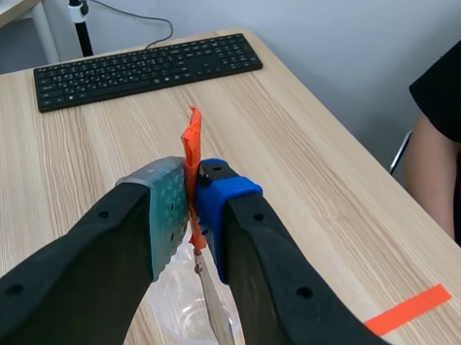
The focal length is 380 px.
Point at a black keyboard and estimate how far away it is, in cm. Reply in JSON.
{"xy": [88, 81], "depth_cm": 69.7}
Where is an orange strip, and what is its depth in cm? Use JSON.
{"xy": [425, 301], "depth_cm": 44.9}
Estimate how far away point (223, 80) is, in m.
0.741
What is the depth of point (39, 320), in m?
0.061
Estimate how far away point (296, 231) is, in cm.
51.4
